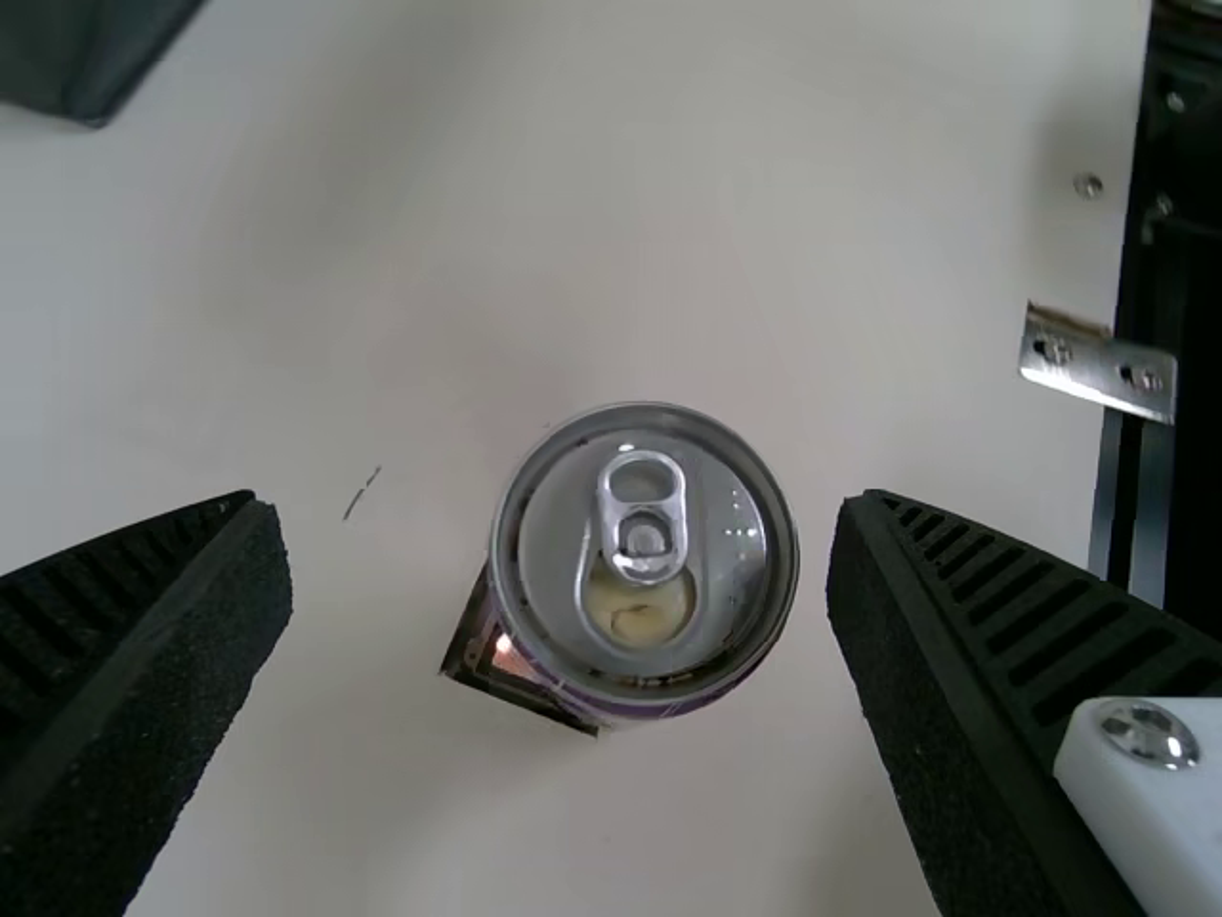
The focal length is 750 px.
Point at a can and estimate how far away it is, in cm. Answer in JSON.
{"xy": [652, 562], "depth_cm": 12.6}
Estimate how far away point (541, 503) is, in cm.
13.3
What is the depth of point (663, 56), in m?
0.37
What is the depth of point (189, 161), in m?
0.34
